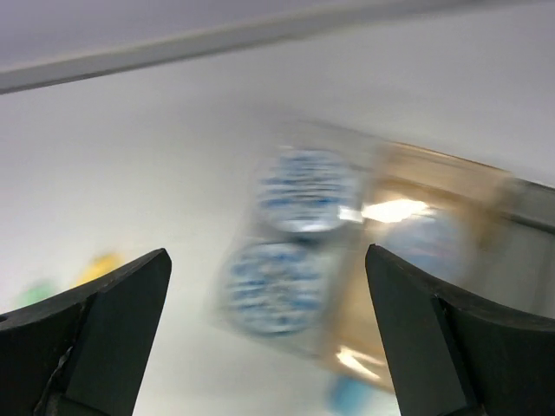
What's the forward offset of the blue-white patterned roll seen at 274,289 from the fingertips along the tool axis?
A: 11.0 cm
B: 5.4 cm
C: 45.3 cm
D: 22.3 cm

B

